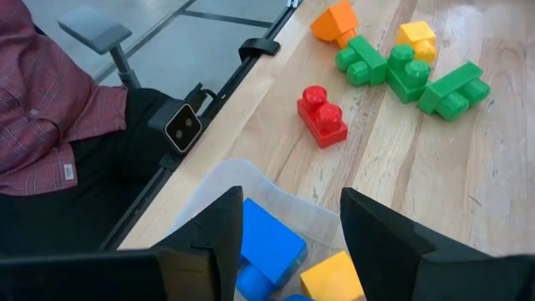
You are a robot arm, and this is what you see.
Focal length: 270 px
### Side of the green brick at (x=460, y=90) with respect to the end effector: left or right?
Right

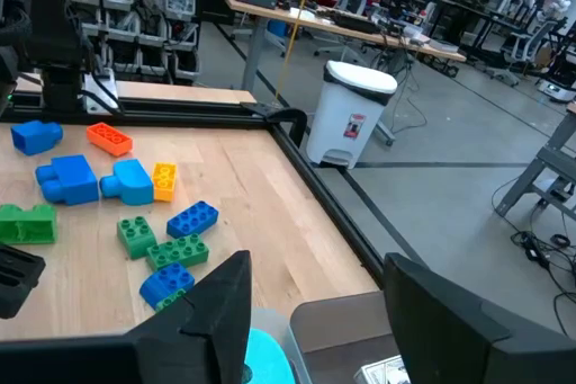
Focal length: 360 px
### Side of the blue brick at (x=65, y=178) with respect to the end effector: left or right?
Left

